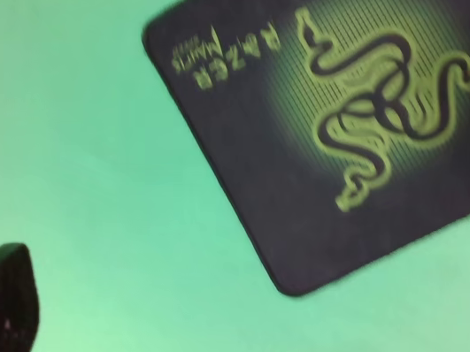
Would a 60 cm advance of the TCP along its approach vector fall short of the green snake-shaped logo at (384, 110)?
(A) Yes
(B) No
(B)
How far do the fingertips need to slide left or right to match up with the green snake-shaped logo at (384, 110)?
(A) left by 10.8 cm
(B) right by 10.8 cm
(B)
